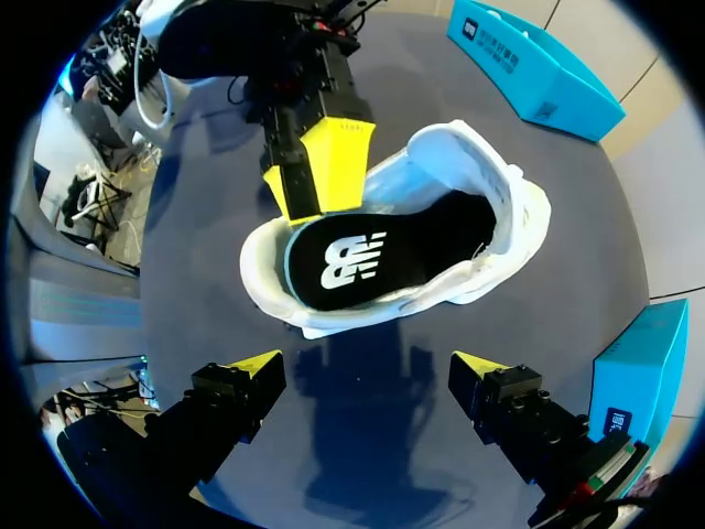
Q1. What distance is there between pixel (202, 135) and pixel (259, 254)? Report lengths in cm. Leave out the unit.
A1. 34.1

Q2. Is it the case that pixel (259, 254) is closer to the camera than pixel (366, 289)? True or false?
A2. True.

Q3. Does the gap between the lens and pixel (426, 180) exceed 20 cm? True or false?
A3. False.

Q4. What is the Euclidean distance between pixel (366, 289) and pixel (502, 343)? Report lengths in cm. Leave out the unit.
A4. 17.0

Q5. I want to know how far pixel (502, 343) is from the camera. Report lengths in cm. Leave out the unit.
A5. 21.1

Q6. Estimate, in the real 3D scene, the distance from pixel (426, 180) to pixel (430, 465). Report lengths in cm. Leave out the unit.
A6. 28.3

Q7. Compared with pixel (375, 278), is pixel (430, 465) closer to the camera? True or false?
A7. False.

